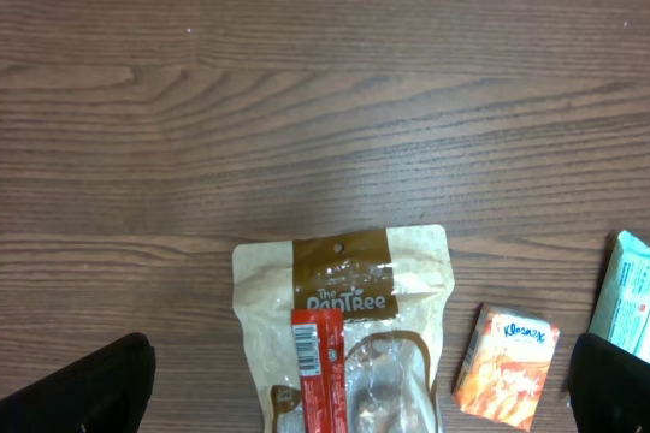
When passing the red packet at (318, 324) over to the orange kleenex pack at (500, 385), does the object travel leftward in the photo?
no

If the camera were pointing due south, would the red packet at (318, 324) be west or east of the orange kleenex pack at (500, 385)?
east

